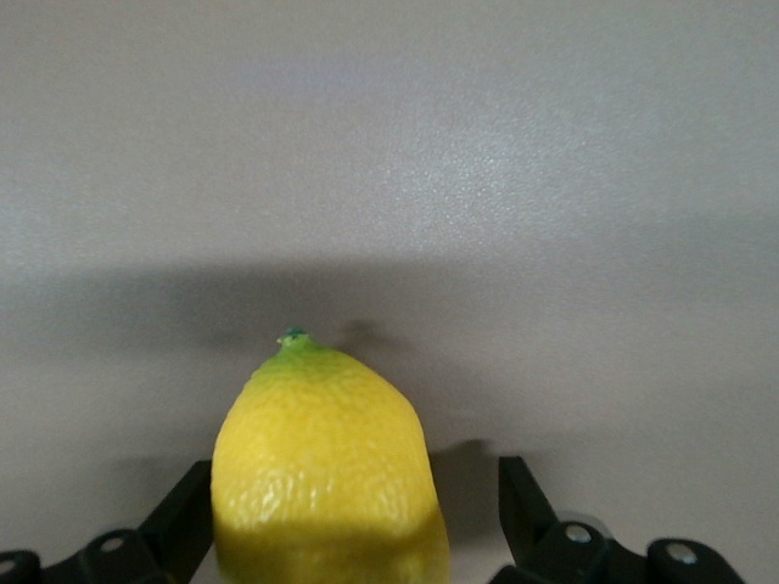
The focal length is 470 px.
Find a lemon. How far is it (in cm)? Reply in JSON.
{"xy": [323, 489], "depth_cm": 10.5}
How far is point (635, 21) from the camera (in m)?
0.145
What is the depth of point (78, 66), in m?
0.146
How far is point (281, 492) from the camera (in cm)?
10.5
